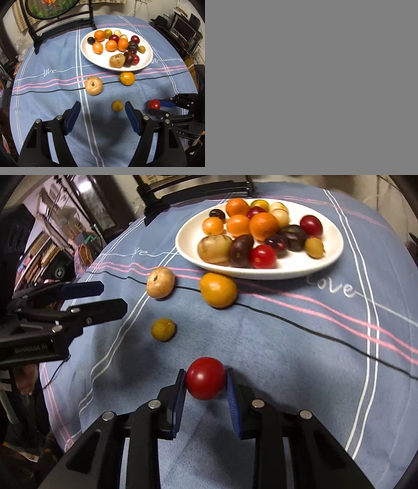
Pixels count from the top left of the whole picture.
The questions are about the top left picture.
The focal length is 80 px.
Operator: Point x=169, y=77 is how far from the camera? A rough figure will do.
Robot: About 21 centimeters
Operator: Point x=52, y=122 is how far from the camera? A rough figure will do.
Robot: About 6 centimeters
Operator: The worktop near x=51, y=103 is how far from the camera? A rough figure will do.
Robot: About 18 centimeters
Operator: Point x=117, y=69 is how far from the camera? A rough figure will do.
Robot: About 18 centimeters
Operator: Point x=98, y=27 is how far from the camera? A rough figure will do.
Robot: About 35 centimeters
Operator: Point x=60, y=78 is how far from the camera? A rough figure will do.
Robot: About 22 centimeters
